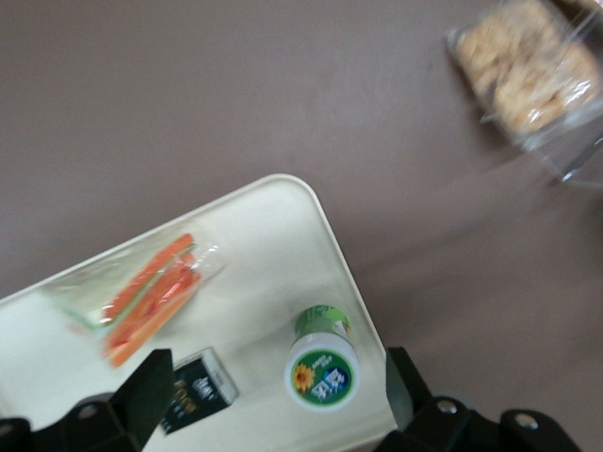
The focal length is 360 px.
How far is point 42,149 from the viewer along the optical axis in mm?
333

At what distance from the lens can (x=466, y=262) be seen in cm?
32.3

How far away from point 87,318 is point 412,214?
266mm

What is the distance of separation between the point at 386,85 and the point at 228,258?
0.206 m

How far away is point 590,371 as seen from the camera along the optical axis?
0.331 m

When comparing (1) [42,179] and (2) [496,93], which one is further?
(1) [42,179]

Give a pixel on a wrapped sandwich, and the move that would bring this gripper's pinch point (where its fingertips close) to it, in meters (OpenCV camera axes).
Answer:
[146,293], offset (-0.113, -0.002, 0.124)

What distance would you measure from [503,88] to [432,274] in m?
0.160

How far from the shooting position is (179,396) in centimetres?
32.9

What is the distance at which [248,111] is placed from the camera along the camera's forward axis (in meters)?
0.316

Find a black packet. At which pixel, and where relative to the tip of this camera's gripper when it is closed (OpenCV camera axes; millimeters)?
(196,388), offset (-89, 94, 172)

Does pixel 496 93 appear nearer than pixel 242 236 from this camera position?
Yes

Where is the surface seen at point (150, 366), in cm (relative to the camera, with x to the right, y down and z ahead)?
(-5.2, 4.7, 12.1)

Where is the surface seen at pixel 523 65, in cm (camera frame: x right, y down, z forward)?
(15.6, -11.6, 25.8)

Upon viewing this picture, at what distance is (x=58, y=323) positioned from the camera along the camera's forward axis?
0.354 metres

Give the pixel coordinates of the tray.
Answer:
[274, 236]

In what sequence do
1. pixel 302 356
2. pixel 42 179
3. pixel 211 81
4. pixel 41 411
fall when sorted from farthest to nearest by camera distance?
pixel 41 411
pixel 42 179
pixel 211 81
pixel 302 356

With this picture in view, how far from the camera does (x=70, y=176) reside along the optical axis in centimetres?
33.5

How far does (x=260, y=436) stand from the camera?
36.0 cm

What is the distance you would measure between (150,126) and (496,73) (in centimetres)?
28.6
